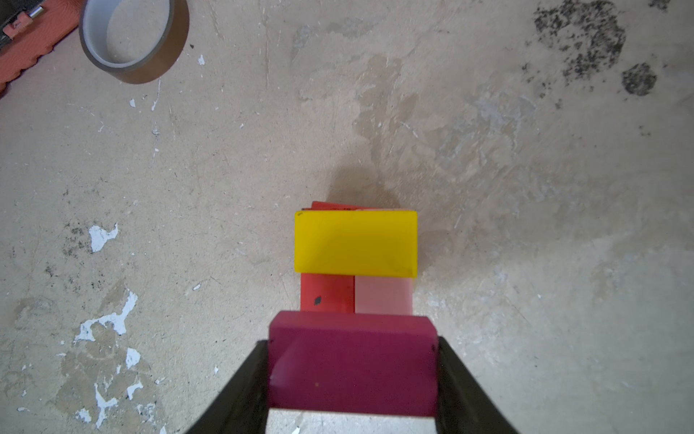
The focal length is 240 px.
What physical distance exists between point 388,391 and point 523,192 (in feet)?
0.475

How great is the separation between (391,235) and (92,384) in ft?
0.903

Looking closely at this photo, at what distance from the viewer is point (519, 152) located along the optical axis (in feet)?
0.522

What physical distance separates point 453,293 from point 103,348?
0.279m

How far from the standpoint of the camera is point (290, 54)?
0.190 meters

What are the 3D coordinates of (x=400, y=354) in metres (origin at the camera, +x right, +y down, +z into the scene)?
(0.017, 0.041, 0.077)

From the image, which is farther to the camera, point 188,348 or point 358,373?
point 188,348

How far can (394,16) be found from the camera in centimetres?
17.9

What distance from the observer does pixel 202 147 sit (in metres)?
0.197

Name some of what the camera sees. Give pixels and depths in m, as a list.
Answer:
- magenta block (352, 368): 0.077 m
- yellow block (356, 242): 0.113 m
- pink block (383, 295): 0.123 m
- red block (326, 293): 0.128 m

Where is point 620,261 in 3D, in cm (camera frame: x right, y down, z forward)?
(16.5, 2.6, 14.7)

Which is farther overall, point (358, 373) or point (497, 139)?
point (497, 139)

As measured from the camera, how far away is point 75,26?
22.5 cm

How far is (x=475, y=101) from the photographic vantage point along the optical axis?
0.544 feet

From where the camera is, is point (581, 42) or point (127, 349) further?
point (127, 349)

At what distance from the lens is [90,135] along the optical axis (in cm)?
21.6

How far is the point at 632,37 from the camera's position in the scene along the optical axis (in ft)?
0.502

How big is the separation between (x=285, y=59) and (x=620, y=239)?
0.829ft
